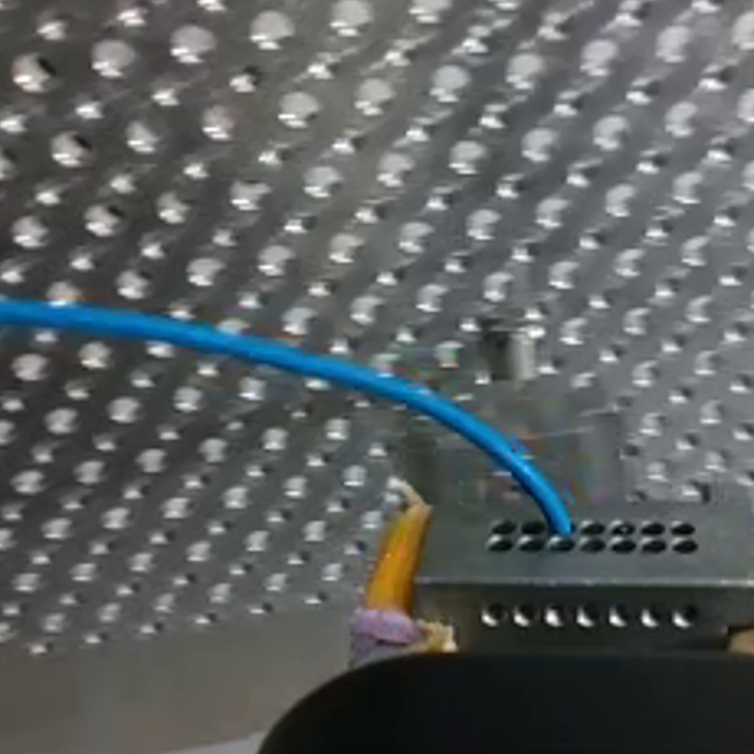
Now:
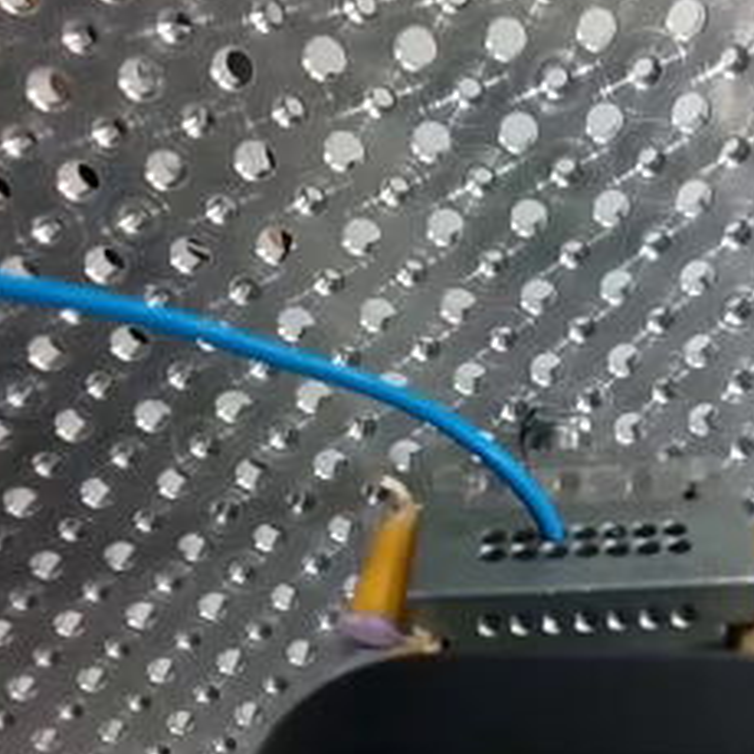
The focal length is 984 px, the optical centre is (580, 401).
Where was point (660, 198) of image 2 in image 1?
[581, 133]
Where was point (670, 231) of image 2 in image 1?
[595, 160]
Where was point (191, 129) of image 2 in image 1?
[170, 99]
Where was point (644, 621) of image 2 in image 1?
moved
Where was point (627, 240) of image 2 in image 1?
[556, 172]
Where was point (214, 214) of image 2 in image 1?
[198, 171]
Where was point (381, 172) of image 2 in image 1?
[337, 126]
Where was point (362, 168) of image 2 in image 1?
[320, 124]
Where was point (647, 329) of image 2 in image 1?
[582, 246]
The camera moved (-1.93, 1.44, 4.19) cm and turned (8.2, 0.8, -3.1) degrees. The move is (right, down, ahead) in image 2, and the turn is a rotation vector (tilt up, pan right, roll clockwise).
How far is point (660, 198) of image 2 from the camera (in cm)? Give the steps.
In image 1: (581, 133)
Lens distortion: small
With the camera's turn undone = (581, 133) rotated by (-8.2, -0.8, 3.1) degrees = (578, 280)
Parallax in x = 578 - 660 = -82 px
Pixels from centre = 578 - 580 = -2 px
Depth = (focal length × move right - pixels from centre × move ahead) / parallax = (984 × (-1.93) - (-2) × 4.19) / (-82) = (-1899.12 - (-8.38)) / (-82) = -1890.74 / (-82) = 23.1 cm
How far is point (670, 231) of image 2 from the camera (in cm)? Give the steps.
In image 1: (595, 160)
Lens distortion: small
With the camera's turn undone = (595, 160) rotated by (-8.2, -0.8, 3.1) degrees = (590, 306)
Parallax in x = 590 - 670 = -80 px
Pixels from centre = 590 - 580 = 10 px
Depth = (focal length × move right - pixels from centre × move ahead) / parallax = (984 × (-1.93) - 10 × 4.19) / (-80) = (-1899.12 - 41.9) / (-80) = -1941.02 / (-80) = 24.3 cm
